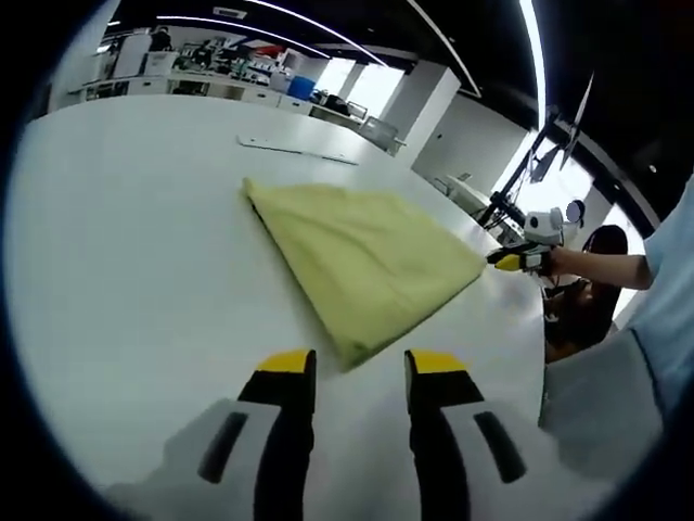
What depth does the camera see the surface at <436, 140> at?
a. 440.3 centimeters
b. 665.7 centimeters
a.
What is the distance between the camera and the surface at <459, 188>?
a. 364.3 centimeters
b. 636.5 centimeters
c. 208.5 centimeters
c.
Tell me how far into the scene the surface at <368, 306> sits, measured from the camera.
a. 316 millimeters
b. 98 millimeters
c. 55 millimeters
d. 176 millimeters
d.
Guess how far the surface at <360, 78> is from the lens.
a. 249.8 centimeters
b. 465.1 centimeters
b.
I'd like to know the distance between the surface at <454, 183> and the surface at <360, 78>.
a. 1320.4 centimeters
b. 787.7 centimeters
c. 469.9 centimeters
c.
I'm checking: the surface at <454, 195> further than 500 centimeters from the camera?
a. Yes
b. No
b.
